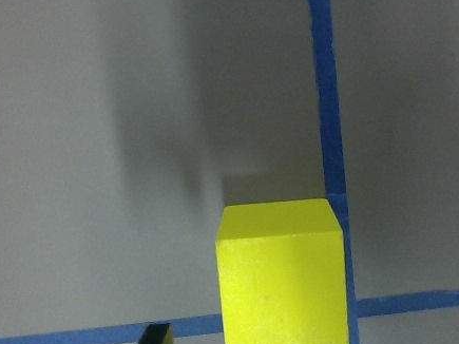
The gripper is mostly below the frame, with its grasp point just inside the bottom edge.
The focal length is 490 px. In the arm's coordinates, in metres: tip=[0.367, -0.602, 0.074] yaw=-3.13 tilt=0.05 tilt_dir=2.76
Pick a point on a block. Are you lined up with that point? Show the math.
Block: pixel (282, 293)
Going straight down, the gripper lands at: (306, 293)
Error right in the picture ≈ -0.009 m
Error up in the picture ≈ 0.000 m
Picture right, in the arm's axes = (cos(yaw), sin(yaw)) = (cos(-3.13), sin(-3.13)) = (-1.000, -0.012)
Picture up, in the arm's axes = (-sin(yaw), cos(yaw)) = (0.012, -1.000)
Move = error right × picture right + error up × picture up = -0.009 × (-1.000, -0.012) + 0.000 × (0.012, -1.000) = (0.009, 0.000) m
Goal = tip + move = (0.367, -0.602) + (0.009, 0.000) = (0.376, -0.602) m
Length of the move = √(0.009² + 0.000²) = 0.009 m
Lined up (within 0.02 m)? 0.009 < 0.02, so yes
